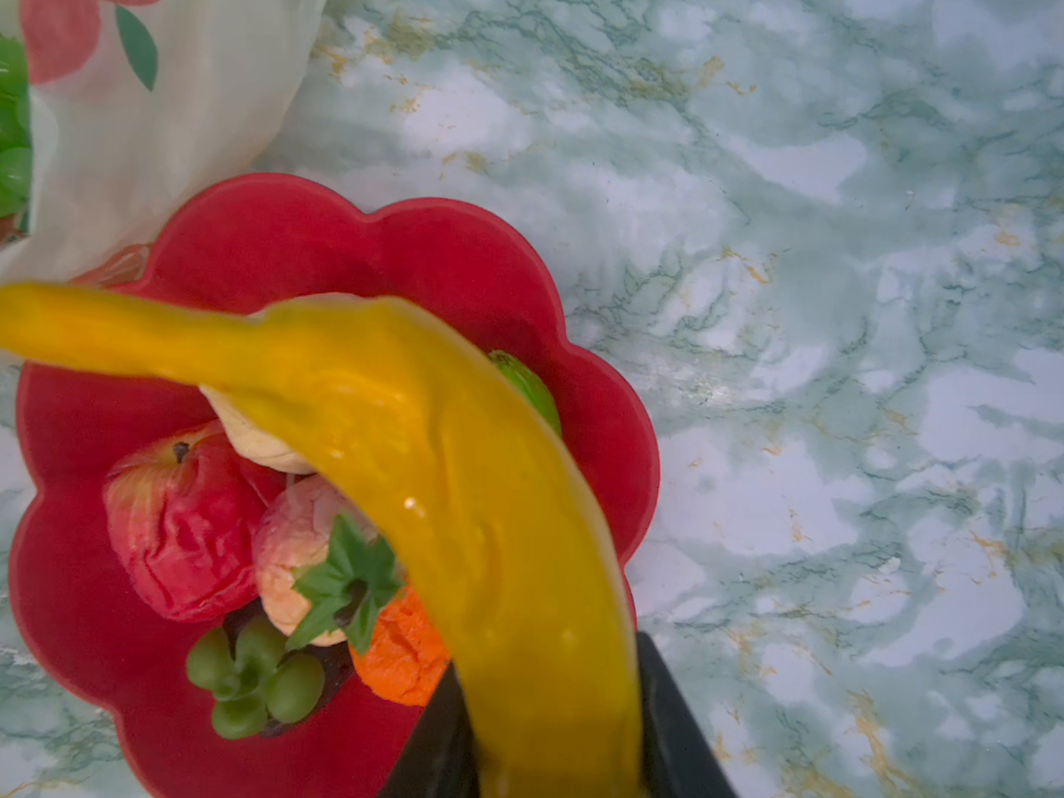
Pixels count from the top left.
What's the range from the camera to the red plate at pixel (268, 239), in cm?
About 19.8 cm.
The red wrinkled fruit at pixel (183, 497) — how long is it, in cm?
About 6.8 cm.
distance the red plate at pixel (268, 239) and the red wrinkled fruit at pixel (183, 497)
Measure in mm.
About 95 mm.
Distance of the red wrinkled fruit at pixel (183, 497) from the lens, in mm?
About 178 mm.
